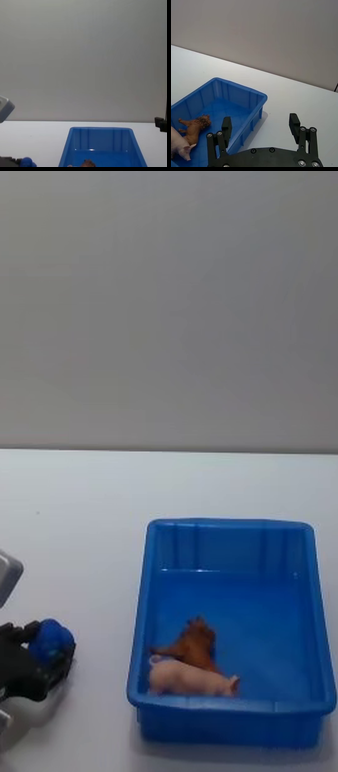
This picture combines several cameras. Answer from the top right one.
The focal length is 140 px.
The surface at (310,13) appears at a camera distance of 16.6 in.
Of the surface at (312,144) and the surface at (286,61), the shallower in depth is the surface at (312,144).
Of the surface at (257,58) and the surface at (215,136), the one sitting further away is the surface at (257,58).
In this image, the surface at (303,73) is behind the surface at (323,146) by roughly 8.1 in.
